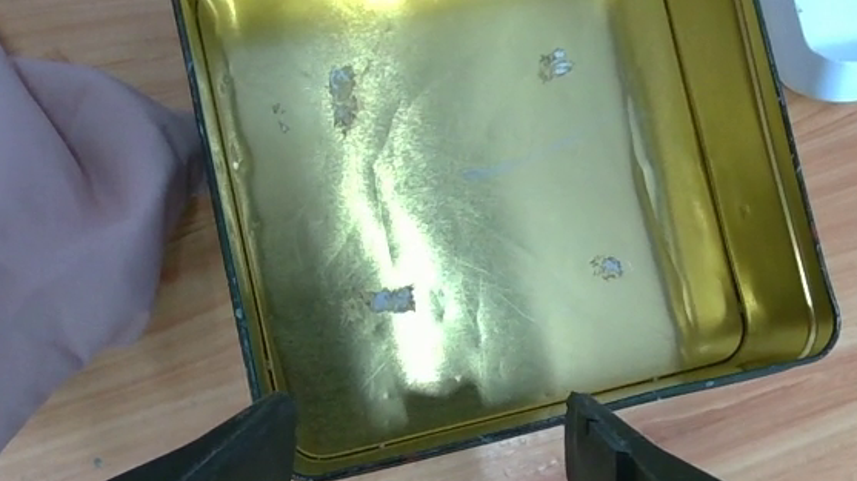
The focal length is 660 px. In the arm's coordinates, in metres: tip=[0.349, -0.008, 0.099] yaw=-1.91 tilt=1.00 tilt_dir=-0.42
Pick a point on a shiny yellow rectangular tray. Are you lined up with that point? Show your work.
Shiny yellow rectangular tray: pixel (471, 191)
Where the gripper would land if lowered vertically: (409, 411)
Error right in the image: about 0.020 m
Error up in the image: about 0.077 m
Image right, in the arm's axes = (cos(yaw), sin(yaw)) = (cos(-1.91), sin(-1.91)) = (-0.333, -0.943)
Image up, in the arm's axes = (-sin(yaw), cos(yaw)) = (0.943, -0.333)
Move = error right * image right + error up * image up = 0.020 * (-0.333, -0.943) + 0.077 * (0.943, -0.333) = (0.066, -0.045) m
New position = tip + move = (0.349, -0.008) + (0.066, -0.045) = (0.415, -0.053) m
Distance to move = sqrt(0.066^2 + (-0.045)^2) = 0.080 m
Lined up (within 0.02 m)? 0.080 >= 0.02, so no
